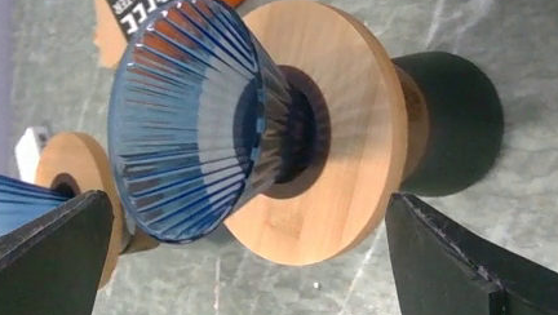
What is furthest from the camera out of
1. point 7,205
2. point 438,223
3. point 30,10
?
point 30,10

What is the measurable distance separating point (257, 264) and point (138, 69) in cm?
28.0

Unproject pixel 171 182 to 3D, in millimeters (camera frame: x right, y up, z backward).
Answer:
(-46, -11, -239)

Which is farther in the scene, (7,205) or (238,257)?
(238,257)

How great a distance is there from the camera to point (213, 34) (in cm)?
22.4

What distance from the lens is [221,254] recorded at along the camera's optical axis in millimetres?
514

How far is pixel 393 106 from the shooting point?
0.216 m

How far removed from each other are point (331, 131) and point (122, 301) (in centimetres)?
48.6

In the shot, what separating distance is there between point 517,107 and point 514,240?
7.7 centimetres

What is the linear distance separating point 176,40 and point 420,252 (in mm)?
150

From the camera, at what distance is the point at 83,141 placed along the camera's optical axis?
39.1 centimetres

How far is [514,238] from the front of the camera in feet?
1.079

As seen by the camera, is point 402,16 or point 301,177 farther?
point 402,16

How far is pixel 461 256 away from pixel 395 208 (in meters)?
0.043

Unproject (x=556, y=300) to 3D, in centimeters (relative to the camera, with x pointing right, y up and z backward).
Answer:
(3.7, -1.9, -7.6)

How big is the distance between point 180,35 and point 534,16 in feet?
0.672

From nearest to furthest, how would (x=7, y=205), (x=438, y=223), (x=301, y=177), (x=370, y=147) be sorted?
(x=438, y=223) → (x=370, y=147) → (x=301, y=177) → (x=7, y=205)

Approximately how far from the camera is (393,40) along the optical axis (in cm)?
37.7

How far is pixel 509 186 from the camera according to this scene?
0.328 m

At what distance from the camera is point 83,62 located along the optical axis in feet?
2.232

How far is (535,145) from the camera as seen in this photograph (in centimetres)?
31.7

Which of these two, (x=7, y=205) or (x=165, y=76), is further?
(x=7, y=205)

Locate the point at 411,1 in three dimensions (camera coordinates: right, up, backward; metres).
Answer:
(0.087, 0.103, -0.366)
